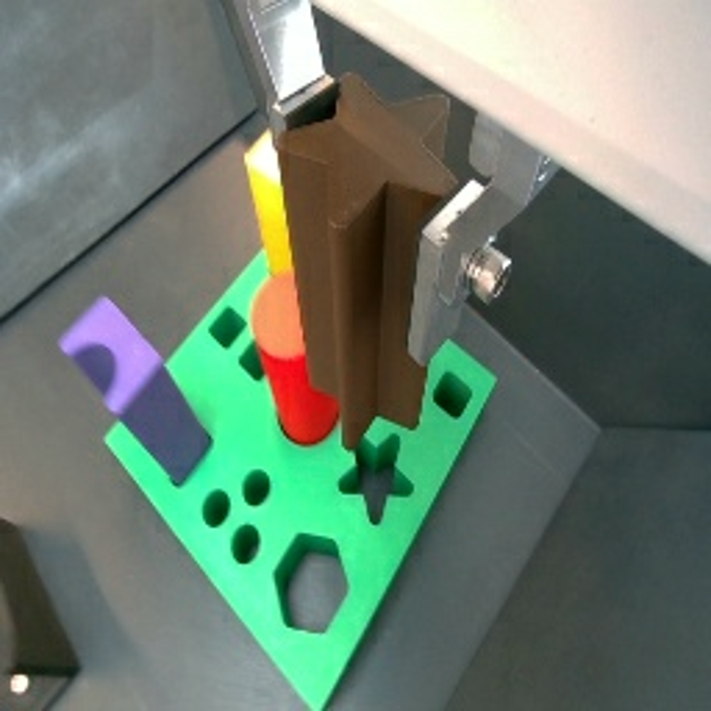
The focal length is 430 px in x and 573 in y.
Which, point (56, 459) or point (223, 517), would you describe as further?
point (56, 459)

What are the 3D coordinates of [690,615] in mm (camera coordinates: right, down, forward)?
(202, 115, 253)

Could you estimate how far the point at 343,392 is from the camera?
0.525ft

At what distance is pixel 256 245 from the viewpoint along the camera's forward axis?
488mm

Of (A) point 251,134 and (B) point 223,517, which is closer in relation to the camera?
(B) point 223,517

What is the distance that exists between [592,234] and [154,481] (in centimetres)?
36.5

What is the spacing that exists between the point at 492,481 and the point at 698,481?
142mm

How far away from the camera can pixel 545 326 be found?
0.39 m

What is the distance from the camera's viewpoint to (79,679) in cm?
32.9

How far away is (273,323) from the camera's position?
0.27m

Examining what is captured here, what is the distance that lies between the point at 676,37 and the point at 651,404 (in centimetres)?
35.9

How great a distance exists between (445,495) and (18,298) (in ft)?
1.53

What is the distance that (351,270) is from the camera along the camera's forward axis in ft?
0.40

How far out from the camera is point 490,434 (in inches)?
15.48

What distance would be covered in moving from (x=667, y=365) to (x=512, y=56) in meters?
0.34

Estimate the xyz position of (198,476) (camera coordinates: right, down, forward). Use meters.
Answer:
(-0.115, 0.070, 0.335)

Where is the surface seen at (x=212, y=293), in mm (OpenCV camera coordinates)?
(-145, -50, 464)

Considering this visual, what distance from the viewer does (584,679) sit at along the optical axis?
0.872ft

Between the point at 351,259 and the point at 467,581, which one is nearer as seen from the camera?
the point at 351,259

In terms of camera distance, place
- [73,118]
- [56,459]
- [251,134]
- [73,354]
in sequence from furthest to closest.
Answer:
[251,134]
[73,118]
[56,459]
[73,354]

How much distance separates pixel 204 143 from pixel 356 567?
0.44 m

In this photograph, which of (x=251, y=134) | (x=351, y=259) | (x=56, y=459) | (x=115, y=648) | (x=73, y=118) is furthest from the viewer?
(x=251, y=134)

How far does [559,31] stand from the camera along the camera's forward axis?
0.207ft
